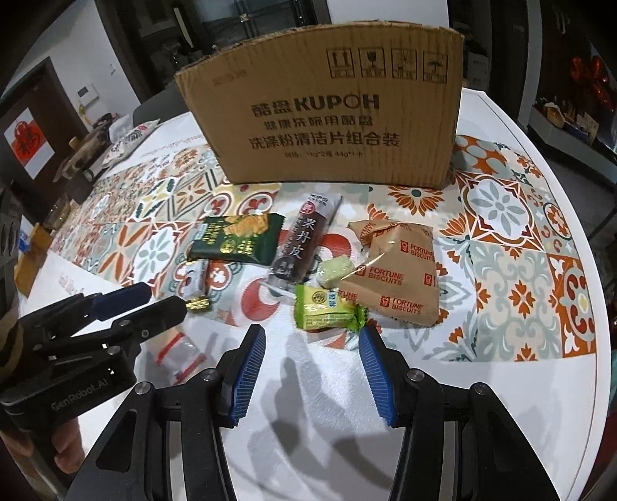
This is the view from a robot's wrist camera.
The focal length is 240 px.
Query: I wonder if the spot at (182, 139) is further away from the camera than the spot at (254, 128). Answer yes or no.
Result: yes
Query: What's the z-distance of the brown cardboard box at (328, 116) from the camera? A rough figure will do.
Result: approx. 16 cm
Query: Which is farther out, the lime-green wrapped candy at (328, 308) or the spot at (227, 395)?
Result: the lime-green wrapped candy at (328, 308)
Query: Between the spot at (227, 395) and the brown cardboard box at (328, 116), what's the distance? A rough figure will do.
Result: approx. 19 cm
Query: Can you estimate how far the spot at (324, 83) is from the lime-green wrapped candy at (328, 308)? A rough figure will do.
Result: approx. 16 cm
